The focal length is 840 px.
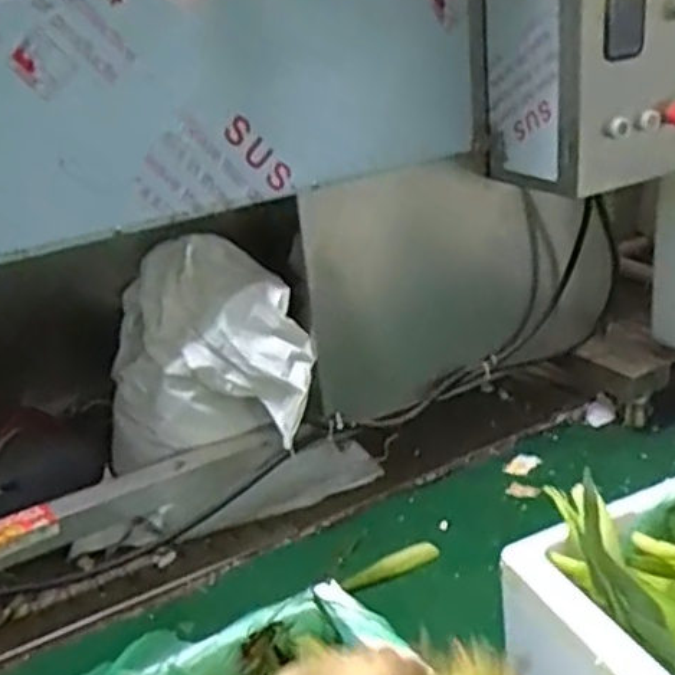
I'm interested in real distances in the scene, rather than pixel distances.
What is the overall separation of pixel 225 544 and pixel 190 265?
1.582 feet

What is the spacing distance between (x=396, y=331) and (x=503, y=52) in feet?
1.51

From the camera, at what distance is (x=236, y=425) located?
1311 mm

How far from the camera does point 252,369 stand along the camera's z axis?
1264 mm

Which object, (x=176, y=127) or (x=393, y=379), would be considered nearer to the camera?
(x=176, y=127)

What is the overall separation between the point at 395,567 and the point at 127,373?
51.4cm

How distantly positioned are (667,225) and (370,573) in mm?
799

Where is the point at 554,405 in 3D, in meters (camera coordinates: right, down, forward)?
(0.440, 0.137, 1.691)

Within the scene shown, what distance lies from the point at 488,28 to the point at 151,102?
20.90 inches

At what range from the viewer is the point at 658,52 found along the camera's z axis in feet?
3.93

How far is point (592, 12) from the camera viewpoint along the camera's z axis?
3.707ft

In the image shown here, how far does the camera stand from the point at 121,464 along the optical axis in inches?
52.61

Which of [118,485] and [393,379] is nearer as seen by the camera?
[118,485]

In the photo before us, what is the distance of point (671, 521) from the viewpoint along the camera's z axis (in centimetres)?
90.2

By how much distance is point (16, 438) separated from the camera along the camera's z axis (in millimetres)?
1379

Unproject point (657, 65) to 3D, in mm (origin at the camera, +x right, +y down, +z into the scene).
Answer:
(451, -383, 1204)

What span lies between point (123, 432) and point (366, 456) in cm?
45.0

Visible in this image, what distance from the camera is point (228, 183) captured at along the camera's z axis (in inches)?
45.63

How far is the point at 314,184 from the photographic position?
47.80 inches

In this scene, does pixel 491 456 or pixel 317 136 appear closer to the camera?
pixel 317 136

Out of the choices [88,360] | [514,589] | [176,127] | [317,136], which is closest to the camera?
[514,589]

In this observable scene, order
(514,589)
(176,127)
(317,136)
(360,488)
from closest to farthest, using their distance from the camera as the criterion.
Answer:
1. (514,589)
2. (176,127)
3. (317,136)
4. (360,488)

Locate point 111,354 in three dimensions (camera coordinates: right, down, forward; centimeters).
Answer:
(-37.6, 3.0, 140.2)
